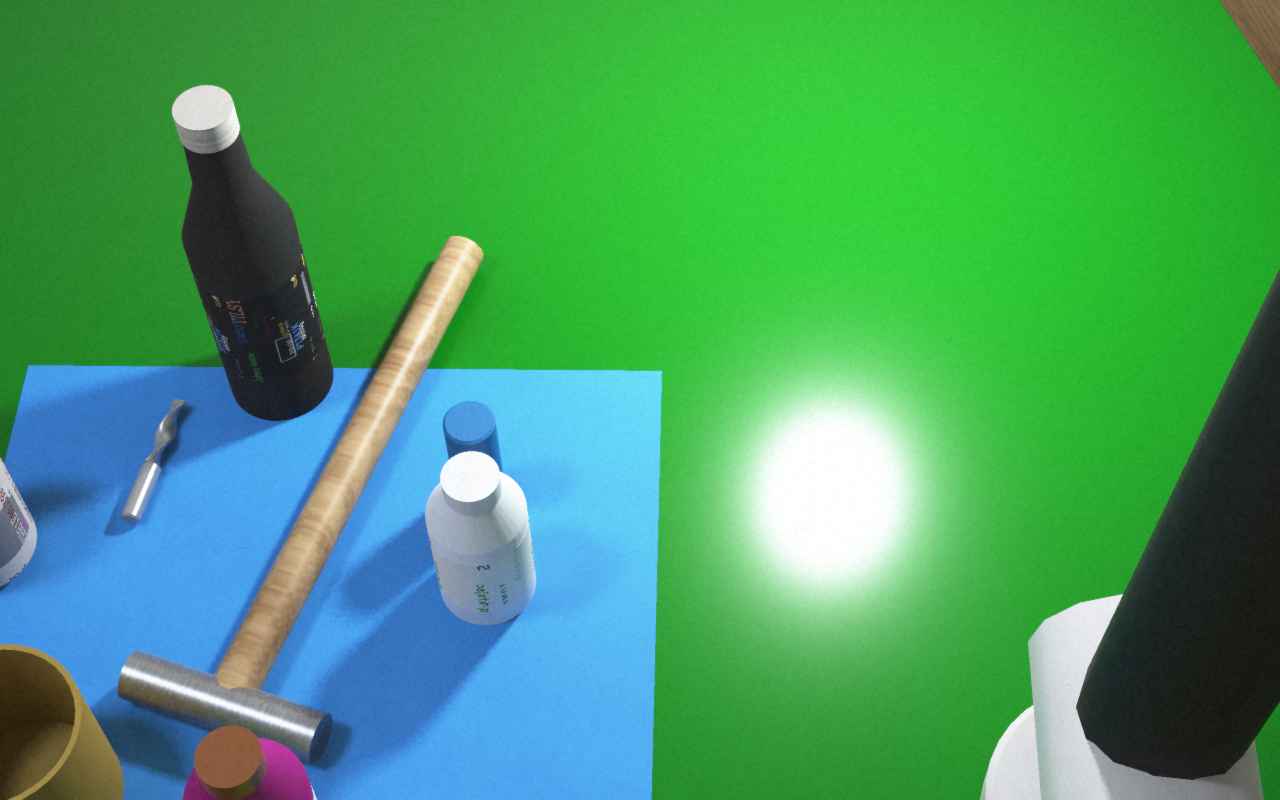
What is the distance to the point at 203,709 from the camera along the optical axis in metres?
1.012

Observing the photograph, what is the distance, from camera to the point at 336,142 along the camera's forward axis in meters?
1.263

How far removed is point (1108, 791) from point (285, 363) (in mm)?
507

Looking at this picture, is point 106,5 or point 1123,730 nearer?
point 1123,730

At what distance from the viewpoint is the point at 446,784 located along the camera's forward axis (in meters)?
1.010

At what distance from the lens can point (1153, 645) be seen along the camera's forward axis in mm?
786

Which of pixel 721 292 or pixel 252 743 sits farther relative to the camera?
pixel 721 292

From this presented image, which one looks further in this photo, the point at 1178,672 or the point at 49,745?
the point at 49,745

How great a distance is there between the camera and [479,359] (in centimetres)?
116.3

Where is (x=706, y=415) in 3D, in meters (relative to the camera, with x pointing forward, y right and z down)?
(1.137, 0.038, 0.009)

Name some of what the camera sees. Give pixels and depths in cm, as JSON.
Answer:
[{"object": "hammer", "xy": [309, 544], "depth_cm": 106.4}]

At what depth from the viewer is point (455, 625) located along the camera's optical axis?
106.2 centimetres

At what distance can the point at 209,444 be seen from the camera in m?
1.132

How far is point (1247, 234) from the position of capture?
120.5 cm

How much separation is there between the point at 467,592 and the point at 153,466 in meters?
0.210

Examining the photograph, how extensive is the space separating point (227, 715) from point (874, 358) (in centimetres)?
42.3

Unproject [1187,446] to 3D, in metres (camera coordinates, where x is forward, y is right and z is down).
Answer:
(1.118, 0.311, 0.026)

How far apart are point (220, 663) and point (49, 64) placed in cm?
48.6
